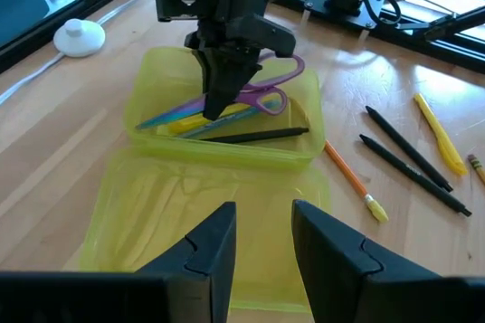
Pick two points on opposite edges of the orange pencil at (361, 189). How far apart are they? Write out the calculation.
Real size ≈ 11.4 cm
Edge pixels: (326, 141), (385, 221)
Size in pixels = sqrt((385 - 326)^2 + (221 - 141)^2) = 99 px
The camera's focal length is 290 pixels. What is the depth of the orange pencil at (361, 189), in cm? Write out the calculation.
Depth = focal length * real size / size in pixels = 290 * 11.4 / 99 = 33.4 cm
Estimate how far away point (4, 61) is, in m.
0.382
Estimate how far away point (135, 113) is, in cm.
34.9
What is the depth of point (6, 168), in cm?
30.4
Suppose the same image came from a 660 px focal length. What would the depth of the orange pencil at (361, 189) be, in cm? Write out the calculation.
Depth = focal length * real size / size in pixels = 660 * 11.4 / 99 = 76.0 cm
